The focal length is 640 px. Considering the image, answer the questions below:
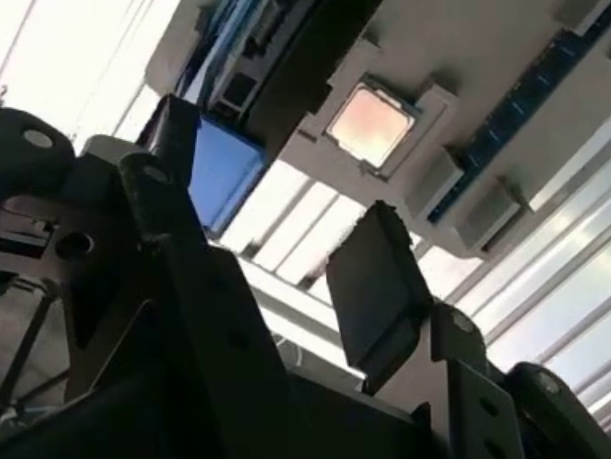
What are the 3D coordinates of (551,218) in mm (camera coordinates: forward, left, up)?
(367, -135, 6)

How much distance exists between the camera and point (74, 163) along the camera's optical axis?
10.2 cm

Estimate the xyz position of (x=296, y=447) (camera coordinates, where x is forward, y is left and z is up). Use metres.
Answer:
(0.070, 0.001, -0.024)

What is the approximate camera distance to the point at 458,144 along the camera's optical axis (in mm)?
328

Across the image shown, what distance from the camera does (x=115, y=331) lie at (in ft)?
0.308

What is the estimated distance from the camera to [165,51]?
0.970 ft

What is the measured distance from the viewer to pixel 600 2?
0.275 metres

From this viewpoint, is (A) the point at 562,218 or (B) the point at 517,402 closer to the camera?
(B) the point at 517,402

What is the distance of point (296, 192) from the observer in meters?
0.348

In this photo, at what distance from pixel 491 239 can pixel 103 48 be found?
0.218 m

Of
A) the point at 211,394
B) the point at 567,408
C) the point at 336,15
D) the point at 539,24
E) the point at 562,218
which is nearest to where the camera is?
the point at 211,394

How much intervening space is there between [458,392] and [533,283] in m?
0.314

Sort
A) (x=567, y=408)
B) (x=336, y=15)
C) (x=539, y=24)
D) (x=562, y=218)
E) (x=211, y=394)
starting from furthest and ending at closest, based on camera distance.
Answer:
(x=562, y=218) → (x=539, y=24) → (x=336, y=15) → (x=567, y=408) → (x=211, y=394)

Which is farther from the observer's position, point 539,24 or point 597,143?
point 597,143

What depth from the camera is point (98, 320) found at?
103 mm

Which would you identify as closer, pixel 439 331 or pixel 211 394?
pixel 211 394

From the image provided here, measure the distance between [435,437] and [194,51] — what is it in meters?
0.234

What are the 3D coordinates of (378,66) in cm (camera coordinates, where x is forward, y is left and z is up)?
(30.4, -3.4, 7.7)

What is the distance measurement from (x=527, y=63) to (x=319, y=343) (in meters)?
0.201

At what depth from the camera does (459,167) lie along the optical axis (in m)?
0.314

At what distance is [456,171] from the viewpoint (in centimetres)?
31.2

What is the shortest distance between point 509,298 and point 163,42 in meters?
0.250

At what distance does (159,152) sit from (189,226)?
1.13 inches
